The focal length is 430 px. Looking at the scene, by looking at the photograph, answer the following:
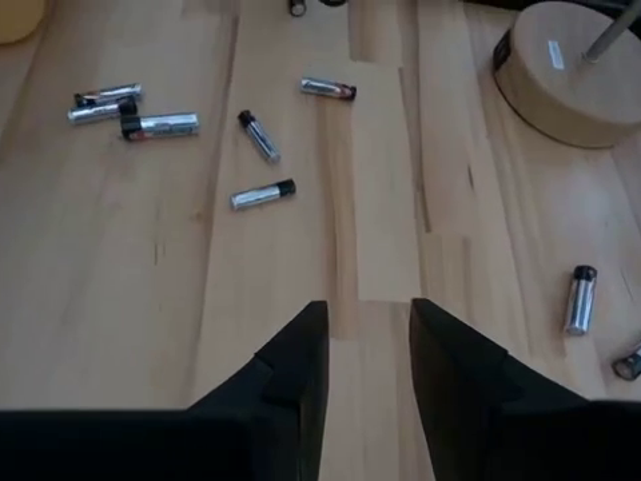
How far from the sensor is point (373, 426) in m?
0.24

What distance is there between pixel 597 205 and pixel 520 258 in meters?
0.09

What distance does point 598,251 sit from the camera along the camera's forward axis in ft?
1.05

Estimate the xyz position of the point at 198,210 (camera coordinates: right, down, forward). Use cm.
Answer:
(-7.8, -1.9, 27.7)

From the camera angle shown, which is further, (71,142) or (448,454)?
(71,142)

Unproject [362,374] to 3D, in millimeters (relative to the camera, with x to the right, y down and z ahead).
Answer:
(24, 77, 252)

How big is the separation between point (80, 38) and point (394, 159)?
0.816ft

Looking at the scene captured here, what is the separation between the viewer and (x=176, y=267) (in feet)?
0.85

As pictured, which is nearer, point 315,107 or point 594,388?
point 594,388

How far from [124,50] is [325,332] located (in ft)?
1.04

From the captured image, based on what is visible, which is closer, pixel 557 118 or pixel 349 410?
pixel 349 410

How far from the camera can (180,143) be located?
0.30 meters

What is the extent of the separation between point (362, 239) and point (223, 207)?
9.3 centimetres

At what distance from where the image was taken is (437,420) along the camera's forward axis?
0.272 feet

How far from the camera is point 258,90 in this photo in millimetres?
328

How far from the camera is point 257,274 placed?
26.6 cm

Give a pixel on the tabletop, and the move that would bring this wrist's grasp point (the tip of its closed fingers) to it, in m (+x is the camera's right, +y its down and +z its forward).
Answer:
(48, 294), offset (-0.160, 0.011, 0.130)

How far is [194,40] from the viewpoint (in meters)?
0.34
